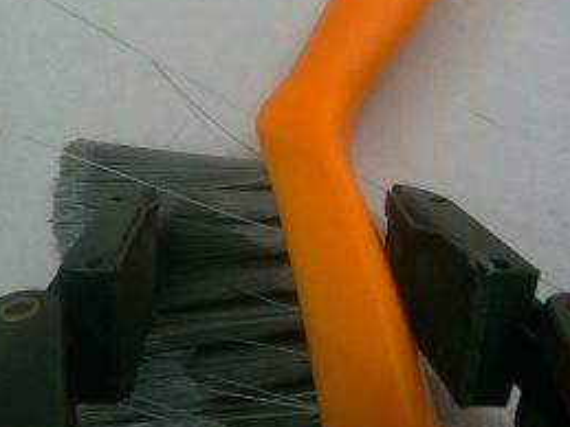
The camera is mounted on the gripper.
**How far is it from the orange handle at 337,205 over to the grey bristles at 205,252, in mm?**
about 29 millimeters

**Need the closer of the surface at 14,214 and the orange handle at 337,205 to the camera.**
the orange handle at 337,205

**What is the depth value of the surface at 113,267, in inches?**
about 2.6 inches

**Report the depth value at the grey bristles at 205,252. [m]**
about 0.099 meters

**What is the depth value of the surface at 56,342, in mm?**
about 58 millimeters

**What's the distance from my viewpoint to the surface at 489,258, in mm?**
about 72 millimeters

